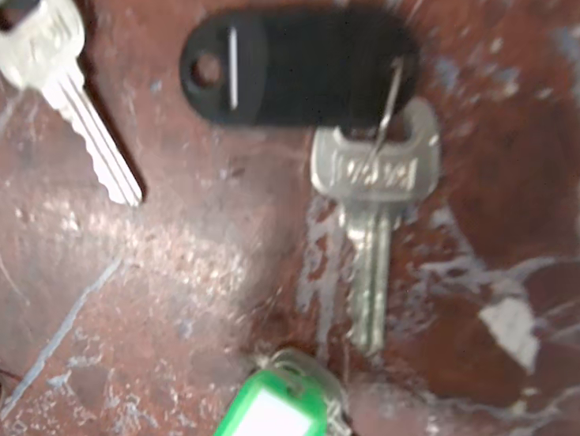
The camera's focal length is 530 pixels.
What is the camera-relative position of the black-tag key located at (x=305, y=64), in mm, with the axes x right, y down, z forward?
(9, -28, 106)
